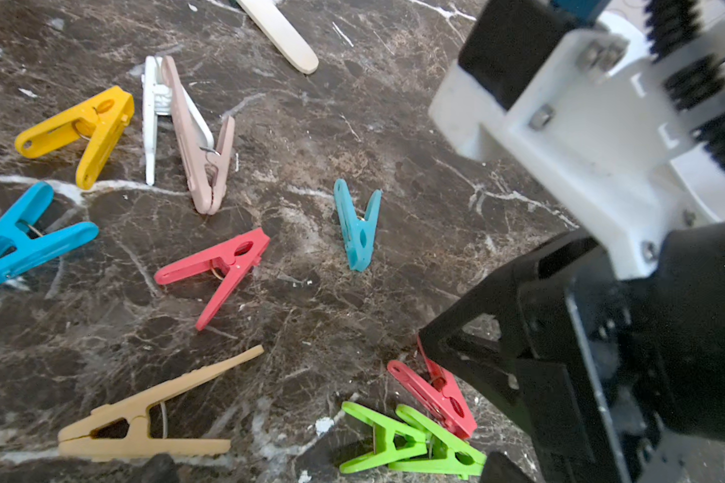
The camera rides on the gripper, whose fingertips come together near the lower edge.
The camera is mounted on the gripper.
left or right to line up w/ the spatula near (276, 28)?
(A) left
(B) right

A

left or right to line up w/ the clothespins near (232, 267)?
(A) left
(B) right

A

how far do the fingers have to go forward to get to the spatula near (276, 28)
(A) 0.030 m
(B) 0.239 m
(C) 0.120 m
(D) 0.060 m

B

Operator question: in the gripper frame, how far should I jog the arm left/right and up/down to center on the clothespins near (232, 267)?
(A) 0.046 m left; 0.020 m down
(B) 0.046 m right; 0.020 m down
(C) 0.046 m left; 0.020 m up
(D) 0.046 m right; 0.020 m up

C

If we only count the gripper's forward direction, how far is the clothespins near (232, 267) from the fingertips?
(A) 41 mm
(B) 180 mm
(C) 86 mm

C

